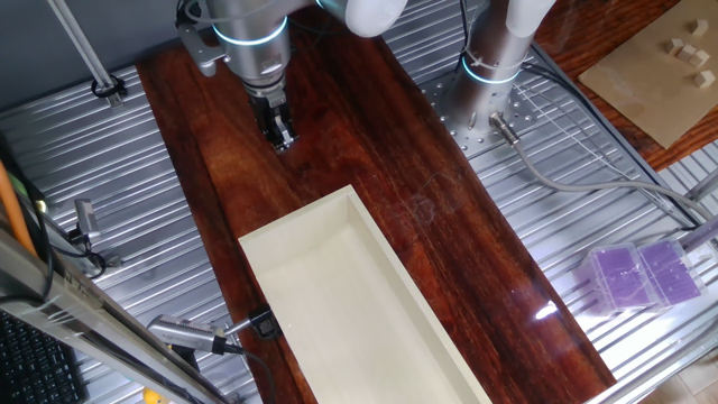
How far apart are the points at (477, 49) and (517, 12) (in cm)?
14.0
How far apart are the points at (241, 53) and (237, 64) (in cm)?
2.4
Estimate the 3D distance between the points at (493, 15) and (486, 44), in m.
0.064
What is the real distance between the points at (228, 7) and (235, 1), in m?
0.014
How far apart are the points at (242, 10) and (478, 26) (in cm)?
54.0
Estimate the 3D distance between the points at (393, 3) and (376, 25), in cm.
3.2
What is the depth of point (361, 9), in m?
0.616
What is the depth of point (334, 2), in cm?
63.5
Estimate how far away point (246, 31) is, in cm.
66.6
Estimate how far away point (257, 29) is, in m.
0.667
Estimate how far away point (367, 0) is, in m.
0.609
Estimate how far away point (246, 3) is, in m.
0.628
